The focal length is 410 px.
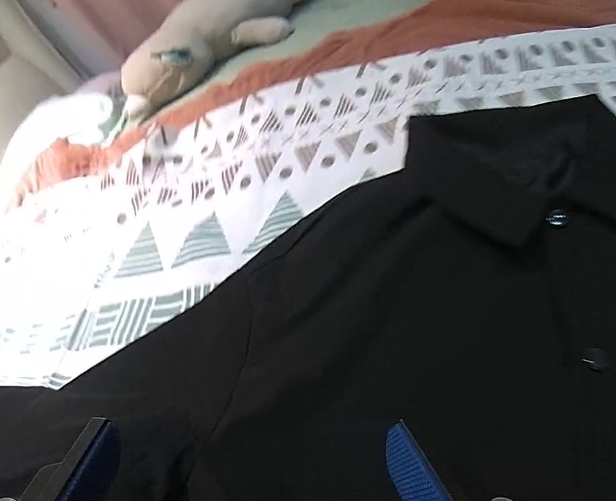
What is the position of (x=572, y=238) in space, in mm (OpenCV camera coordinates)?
(152, -13, 206)

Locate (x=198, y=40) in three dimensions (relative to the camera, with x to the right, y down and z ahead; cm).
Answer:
(-20.7, -44.6, 77.6)

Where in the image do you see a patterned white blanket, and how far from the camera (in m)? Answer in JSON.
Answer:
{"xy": [191, 184], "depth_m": 0.428}

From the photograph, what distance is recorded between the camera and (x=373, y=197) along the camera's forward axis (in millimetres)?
282

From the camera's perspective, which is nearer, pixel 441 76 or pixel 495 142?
pixel 495 142

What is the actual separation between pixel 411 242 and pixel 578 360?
119mm

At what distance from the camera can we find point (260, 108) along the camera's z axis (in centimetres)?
48.9

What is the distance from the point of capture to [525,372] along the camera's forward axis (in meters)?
0.166

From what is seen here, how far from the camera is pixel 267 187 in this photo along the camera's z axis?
0.373 metres

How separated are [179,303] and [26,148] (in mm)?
845

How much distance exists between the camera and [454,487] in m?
0.078

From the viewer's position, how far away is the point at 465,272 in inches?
8.66

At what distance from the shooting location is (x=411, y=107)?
1.263 feet

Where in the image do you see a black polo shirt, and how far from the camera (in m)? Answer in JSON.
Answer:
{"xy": [459, 331], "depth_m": 0.194}

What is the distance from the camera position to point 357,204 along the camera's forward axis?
283mm

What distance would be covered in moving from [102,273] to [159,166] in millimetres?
169

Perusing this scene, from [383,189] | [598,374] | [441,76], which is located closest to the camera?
[598,374]

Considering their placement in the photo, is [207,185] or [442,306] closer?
[442,306]

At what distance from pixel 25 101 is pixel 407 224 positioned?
1266 mm
